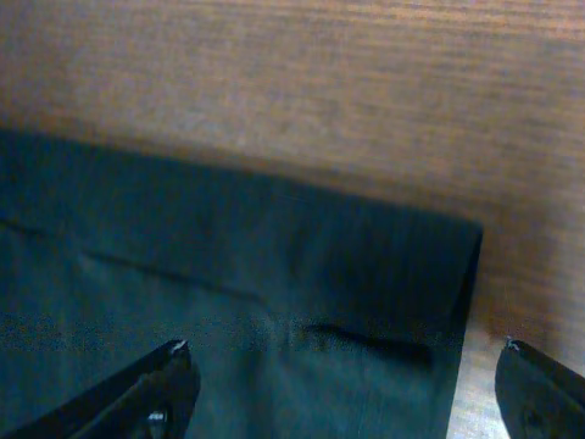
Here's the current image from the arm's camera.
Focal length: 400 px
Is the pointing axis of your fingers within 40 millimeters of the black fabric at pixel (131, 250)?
No.
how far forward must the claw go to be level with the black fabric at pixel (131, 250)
5.2 centimeters.
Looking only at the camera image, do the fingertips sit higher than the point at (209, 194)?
No.
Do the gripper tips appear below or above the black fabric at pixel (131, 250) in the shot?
Below.
